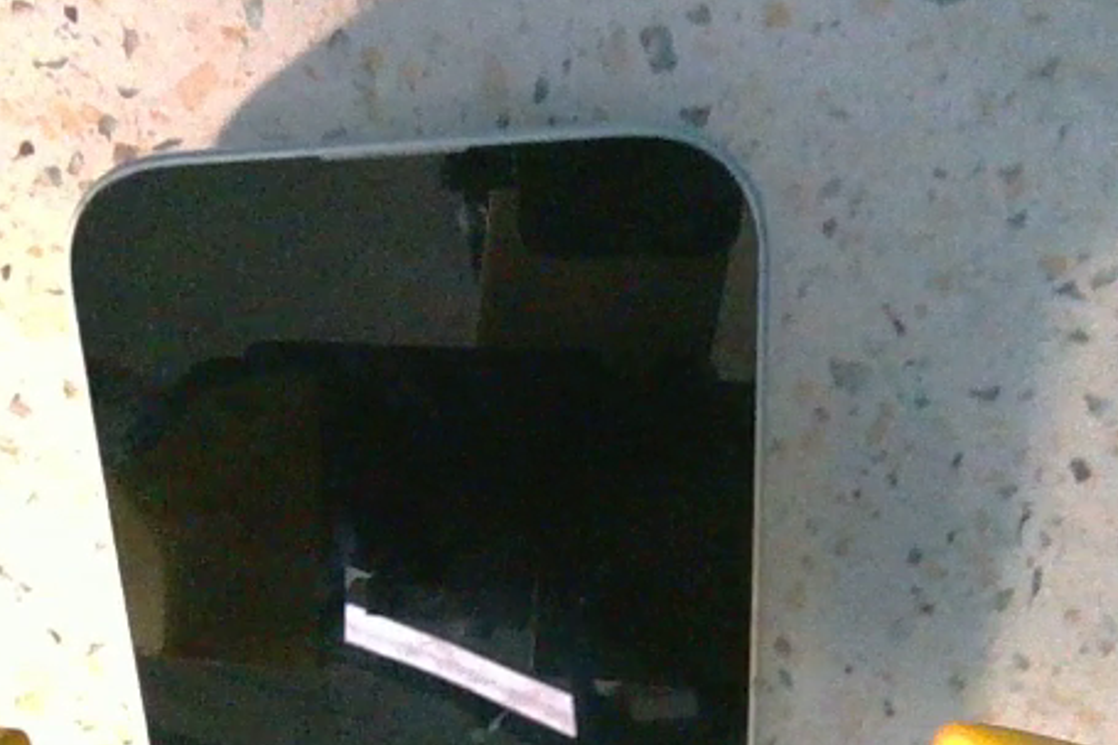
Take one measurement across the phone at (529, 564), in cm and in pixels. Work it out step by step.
Actual span ≈ 7.3 cm
Opposite edges: (121, 564), (755, 564)
Span in pixels = 755 − 121 = 634 px
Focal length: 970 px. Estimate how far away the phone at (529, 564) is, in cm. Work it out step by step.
Distance = focal length × actual span / span in pixels = 970 × 7.3 / 634 = 11.2 cm
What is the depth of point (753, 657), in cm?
10.7
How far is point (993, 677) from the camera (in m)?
0.111
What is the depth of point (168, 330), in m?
0.105
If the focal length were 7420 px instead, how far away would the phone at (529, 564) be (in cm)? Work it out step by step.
Distance = focal length × actual span / span in pixels = 7420 × 7.3 / 634 = 85.4 cm
